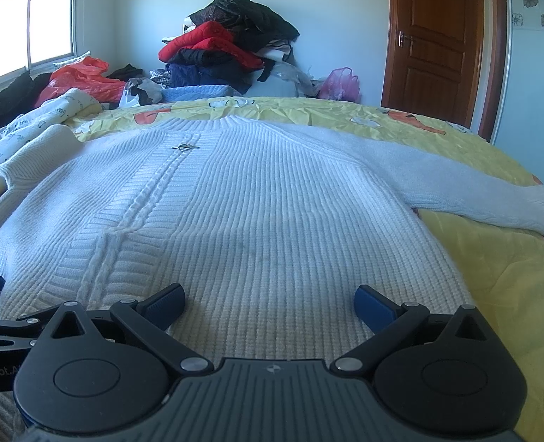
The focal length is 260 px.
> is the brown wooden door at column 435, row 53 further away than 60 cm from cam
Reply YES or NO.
YES
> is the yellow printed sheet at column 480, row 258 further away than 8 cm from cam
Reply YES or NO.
YES
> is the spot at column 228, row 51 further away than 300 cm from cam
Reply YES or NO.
NO
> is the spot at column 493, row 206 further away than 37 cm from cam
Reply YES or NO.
NO
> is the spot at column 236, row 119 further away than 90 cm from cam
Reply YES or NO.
NO
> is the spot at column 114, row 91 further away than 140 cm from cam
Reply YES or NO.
NO
